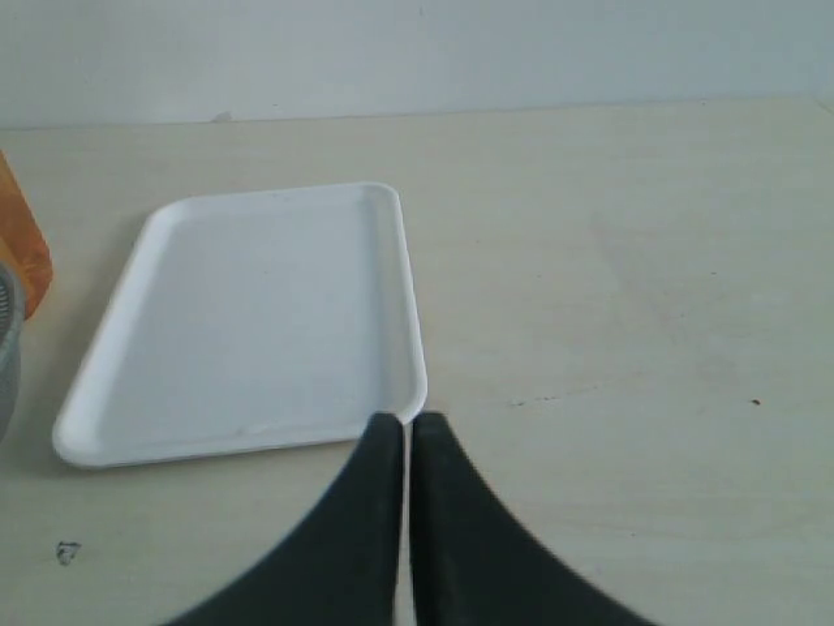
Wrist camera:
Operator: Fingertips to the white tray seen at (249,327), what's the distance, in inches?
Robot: Around 11.9 inches
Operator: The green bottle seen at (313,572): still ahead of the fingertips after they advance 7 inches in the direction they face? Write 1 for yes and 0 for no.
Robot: No green bottle visible
